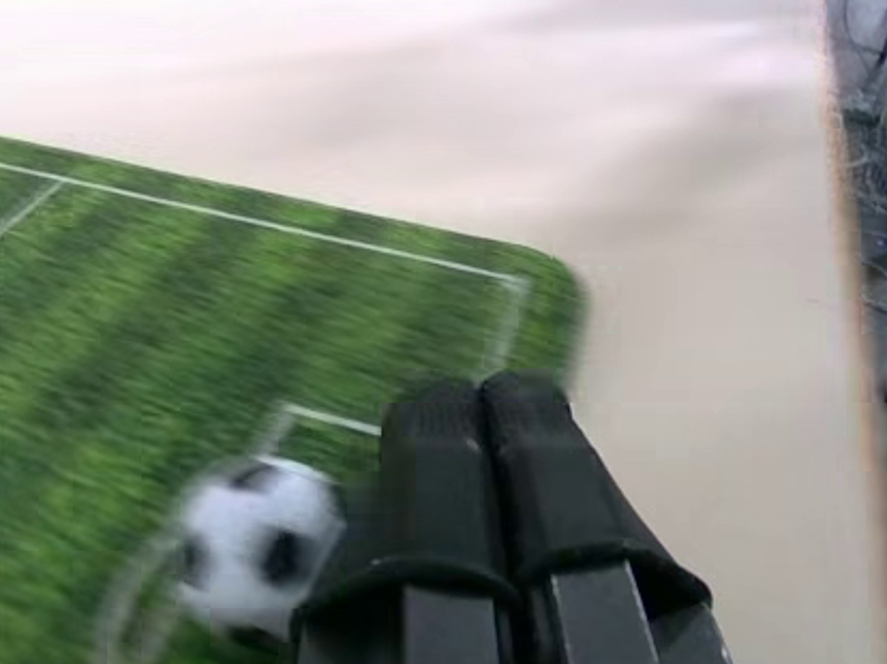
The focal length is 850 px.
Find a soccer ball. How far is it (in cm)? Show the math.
Pixel: (258, 538)
Edges: (207, 624), (289, 459)
Size in pixels = sqrt((289 - 207)^2 + (624 - 459)^2) = 184 px
True size ≈ 2.1 cm
Depth = focal length * true size / size in pixels = 850 * 2.1 / 184 = 9.7 cm
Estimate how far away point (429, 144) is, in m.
0.201
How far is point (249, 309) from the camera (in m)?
0.146
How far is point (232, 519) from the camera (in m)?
0.098
